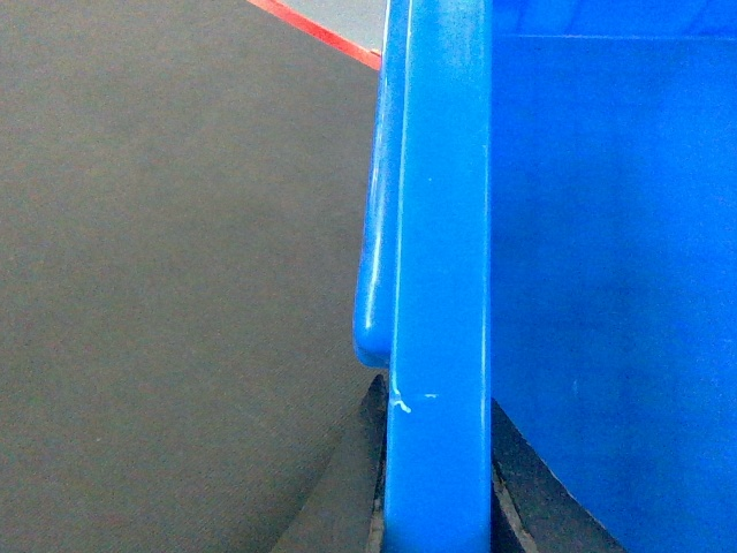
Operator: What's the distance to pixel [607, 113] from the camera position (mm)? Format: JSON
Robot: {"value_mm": 262}
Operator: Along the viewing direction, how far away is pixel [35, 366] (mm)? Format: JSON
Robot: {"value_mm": 342}
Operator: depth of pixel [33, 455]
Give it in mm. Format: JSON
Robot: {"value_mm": 305}
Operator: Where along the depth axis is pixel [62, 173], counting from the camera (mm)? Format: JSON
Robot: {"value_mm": 467}
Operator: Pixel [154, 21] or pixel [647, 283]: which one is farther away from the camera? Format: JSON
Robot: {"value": "pixel [154, 21]"}
